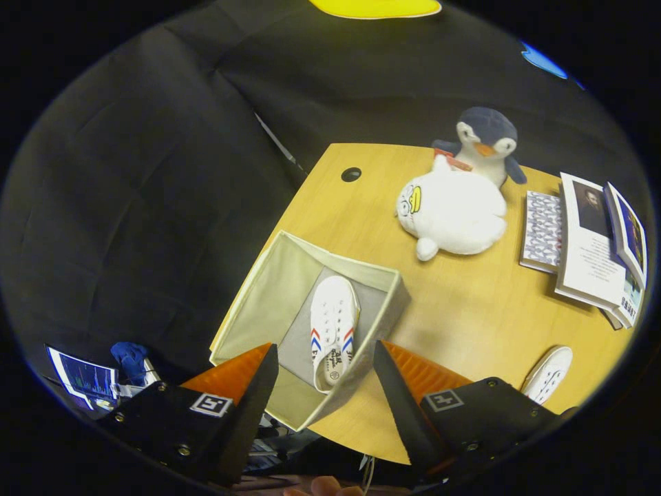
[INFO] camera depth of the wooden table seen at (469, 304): 31.5 centimetres.
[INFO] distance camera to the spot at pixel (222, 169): 76.6 centimetres.
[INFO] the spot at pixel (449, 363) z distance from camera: 28.4 centimetres.
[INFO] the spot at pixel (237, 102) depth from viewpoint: 66.1 centimetres.
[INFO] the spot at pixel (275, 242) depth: 33.8 centimetres.
